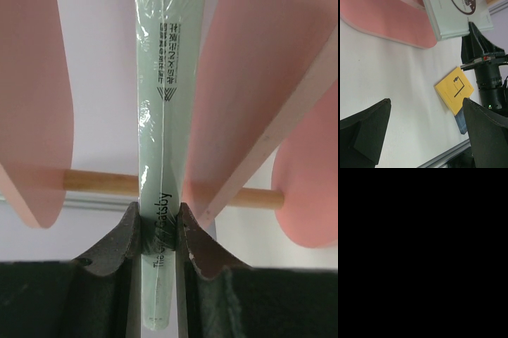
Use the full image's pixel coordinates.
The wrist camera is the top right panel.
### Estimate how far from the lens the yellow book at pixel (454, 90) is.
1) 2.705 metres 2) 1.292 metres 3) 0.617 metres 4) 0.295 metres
3

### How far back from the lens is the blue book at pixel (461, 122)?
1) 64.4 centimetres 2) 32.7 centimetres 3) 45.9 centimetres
1

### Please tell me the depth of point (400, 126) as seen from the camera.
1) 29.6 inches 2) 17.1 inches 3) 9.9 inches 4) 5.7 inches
2

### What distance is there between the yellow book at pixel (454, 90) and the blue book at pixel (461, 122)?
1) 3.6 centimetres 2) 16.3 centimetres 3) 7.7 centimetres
2

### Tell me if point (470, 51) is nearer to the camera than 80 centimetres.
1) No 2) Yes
2

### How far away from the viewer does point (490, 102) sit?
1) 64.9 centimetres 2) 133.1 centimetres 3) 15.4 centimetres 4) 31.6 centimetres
4

